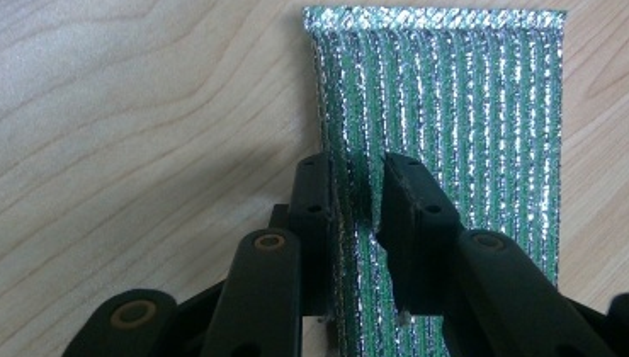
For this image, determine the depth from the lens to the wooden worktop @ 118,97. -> 106 mm
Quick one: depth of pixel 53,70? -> 101 mm
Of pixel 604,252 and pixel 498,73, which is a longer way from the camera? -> Pixel 604,252
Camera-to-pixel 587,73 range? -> 146 mm
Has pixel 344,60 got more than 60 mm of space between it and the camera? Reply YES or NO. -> YES
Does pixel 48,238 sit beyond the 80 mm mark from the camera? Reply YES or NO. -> YES
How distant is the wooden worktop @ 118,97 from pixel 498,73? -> 112 mm
